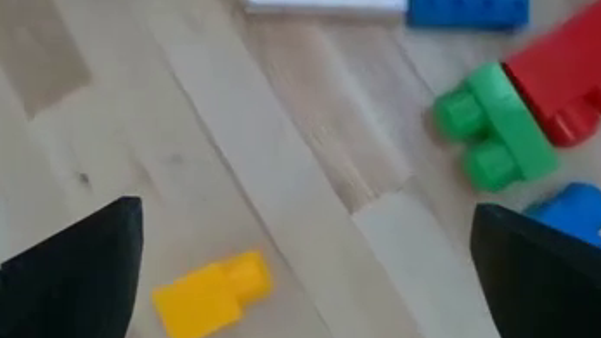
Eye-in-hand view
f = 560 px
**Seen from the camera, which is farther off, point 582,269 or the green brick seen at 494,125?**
The green brick seen at 494,125

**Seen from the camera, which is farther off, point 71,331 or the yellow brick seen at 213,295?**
The yellow brick seen at 213,295

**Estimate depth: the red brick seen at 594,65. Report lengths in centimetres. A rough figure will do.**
30 centimetres

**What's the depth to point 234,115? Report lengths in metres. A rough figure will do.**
0.33 metres

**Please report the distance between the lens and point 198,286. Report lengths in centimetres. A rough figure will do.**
29 centimetres

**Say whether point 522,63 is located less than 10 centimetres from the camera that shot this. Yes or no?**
No

